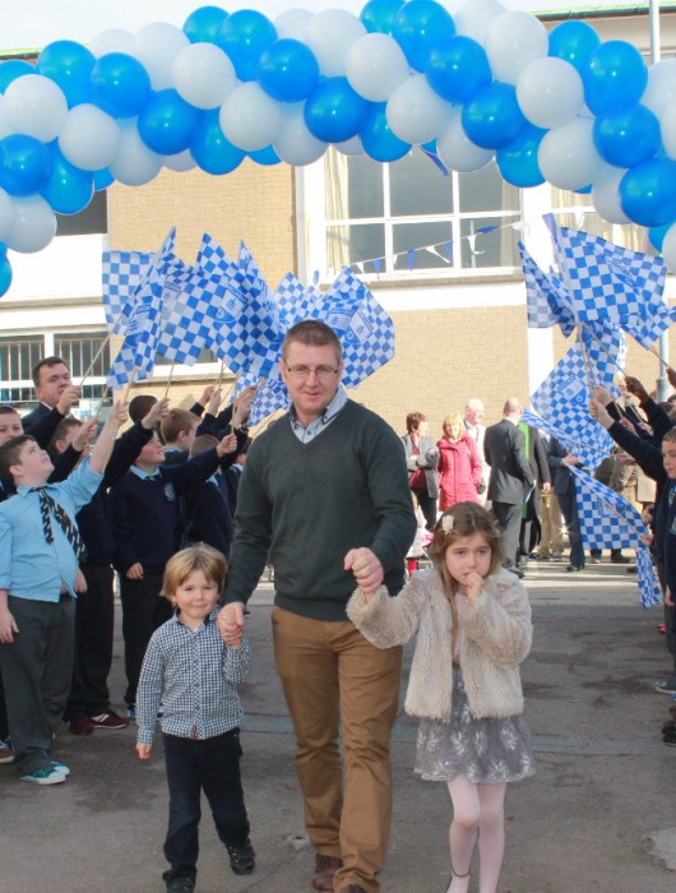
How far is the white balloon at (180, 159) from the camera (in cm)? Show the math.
Edge pixels: (165, 167), (192, 156)
True span ≈ 16.4 cm
Span in the image = sqrt((192 - 165)^2 + (167 - 156)^2) = 29 px
Focal length ≈ 1180 px
Distance from the camera = focal length * true span / span in the image = 1180 * 16.4 / 29 = 667.3 cm
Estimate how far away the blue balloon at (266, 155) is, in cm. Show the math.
Edge pixels: (252, 161), (276, 153)
True span ≈ 14.3 cm
Span in the image = sqrt((276 - 252)^2 + (161 - 153)^2) = 25 px
Distance from the camera = focal length * true span / span in the image = 1180 * 14.3 / 25 = 675.0 cm
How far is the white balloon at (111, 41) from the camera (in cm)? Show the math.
Edge pixels: (88, 46), (134, 42)
True span ≈ 24.2 cm
Span in the image = sqrt((134 - 88)^2 + (46 - 42)^2) = 46 px
Distance from the camera = focal length * true span / span in the image = 1180 * 24.2 / 46 = 620.8 cm
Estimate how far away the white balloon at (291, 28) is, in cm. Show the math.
Edge pixels: (274, 20), (309, 27)
True span ≈ 18.1 cm
Span in the image = sqrt((309 - 274)^2 + (27 - 20)^2) = 36 px
Distance from the camera = focal length * true span / span in the image = 1180 * 18.1 / 36 = 593.3 cm
